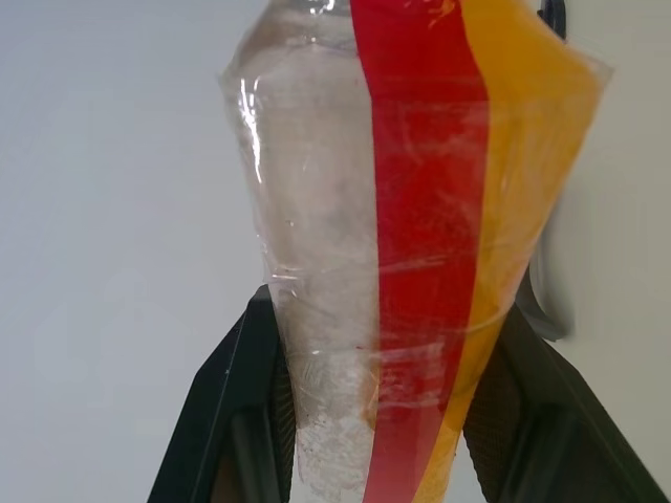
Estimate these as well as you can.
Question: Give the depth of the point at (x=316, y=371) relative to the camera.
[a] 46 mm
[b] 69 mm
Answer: b

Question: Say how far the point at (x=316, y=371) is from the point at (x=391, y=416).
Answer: 15 mm

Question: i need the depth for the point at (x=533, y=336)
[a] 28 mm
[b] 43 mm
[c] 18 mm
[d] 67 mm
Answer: d

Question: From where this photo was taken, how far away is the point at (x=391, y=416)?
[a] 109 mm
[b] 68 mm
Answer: b

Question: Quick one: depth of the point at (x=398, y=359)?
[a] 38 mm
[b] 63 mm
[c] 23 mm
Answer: b

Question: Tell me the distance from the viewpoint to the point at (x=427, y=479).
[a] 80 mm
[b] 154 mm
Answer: a

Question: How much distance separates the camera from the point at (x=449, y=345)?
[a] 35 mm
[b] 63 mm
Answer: b

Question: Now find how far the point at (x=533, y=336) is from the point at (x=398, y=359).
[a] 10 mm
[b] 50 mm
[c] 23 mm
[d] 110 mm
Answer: c

